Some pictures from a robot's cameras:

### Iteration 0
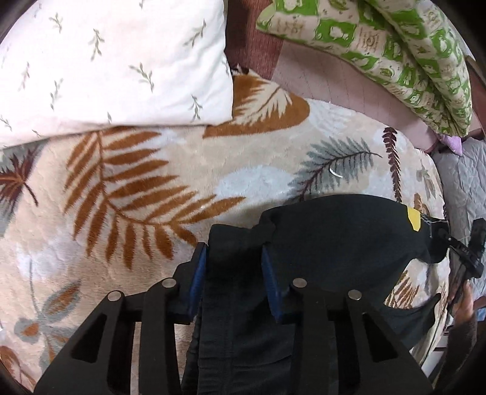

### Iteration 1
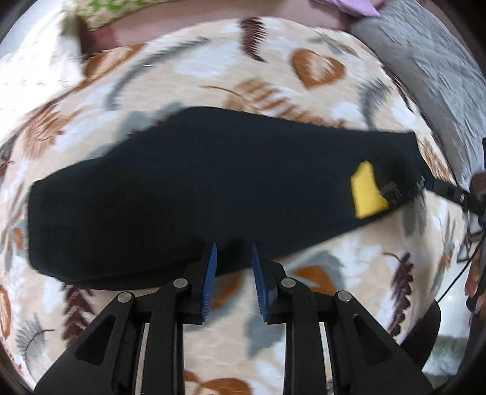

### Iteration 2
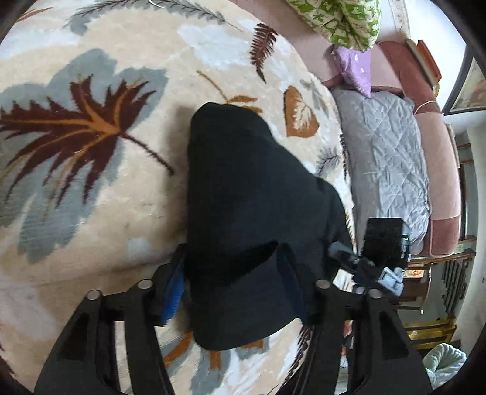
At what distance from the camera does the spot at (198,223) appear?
110 millimetres

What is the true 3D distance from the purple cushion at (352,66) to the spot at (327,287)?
613 millimetres

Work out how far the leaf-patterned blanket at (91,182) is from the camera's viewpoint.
80 millimetres

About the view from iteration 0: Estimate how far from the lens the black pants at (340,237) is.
149 millimetres

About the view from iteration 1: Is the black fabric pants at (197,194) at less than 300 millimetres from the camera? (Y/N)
Y

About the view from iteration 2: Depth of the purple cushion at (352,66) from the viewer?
367 millimetres

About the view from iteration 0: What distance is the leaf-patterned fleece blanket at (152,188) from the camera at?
144 millimetres

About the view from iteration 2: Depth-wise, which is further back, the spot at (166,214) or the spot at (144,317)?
the spot at (166,214)

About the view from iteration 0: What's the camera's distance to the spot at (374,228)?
166 millimetres

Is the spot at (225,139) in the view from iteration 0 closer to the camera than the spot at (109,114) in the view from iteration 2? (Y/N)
N

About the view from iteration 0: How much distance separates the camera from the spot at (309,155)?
201 millimetres

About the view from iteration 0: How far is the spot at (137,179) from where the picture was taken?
141 millimetres

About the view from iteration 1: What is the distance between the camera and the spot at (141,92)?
210 millimetres

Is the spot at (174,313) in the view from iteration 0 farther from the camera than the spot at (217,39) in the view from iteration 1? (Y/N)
N

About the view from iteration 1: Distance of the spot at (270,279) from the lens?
81 millimetres

